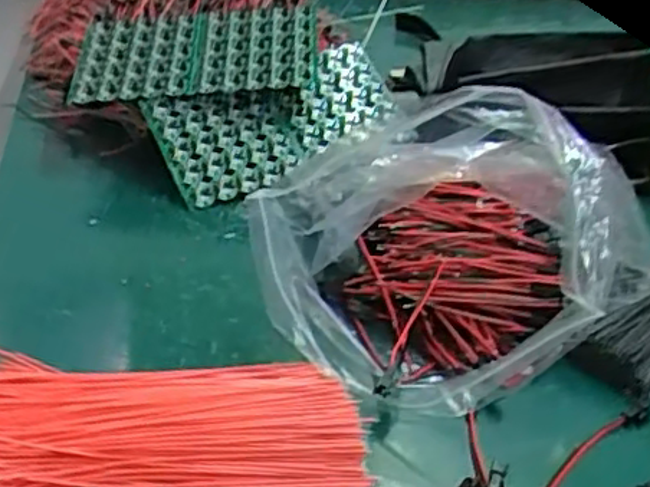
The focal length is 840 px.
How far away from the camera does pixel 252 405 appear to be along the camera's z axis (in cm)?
40.1

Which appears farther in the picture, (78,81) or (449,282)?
(78,81)

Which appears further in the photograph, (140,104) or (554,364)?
(140,104)

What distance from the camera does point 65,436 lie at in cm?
38.5

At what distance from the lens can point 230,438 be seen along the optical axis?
39.0cm

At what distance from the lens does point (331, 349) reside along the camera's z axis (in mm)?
468

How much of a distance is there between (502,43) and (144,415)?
42.0 centimetres

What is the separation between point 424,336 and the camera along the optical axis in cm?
46.7

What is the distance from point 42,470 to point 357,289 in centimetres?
20.4

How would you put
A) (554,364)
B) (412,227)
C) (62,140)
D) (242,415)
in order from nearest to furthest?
(242,415), (554,364), (412,227), (62,140)

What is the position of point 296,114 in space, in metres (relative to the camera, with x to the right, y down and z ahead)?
(-0.022, -0.102, 0.654)

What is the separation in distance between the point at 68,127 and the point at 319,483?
474 mm

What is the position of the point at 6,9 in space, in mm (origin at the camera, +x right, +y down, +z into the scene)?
(-429, -316, 1100)

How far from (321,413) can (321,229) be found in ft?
0.376

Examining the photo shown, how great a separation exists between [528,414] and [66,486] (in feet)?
0.783

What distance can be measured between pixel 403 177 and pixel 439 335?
0.092 meters

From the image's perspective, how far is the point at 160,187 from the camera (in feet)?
2.076

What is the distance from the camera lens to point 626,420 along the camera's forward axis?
0.425 meters

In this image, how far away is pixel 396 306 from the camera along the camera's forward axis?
1.567 ft

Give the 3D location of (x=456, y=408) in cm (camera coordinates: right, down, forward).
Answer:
(6.5, 8.2, 41.9)

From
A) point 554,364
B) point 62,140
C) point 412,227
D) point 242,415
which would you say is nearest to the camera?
point 242,415

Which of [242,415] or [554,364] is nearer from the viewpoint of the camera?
[242,415]

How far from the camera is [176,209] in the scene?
614mm
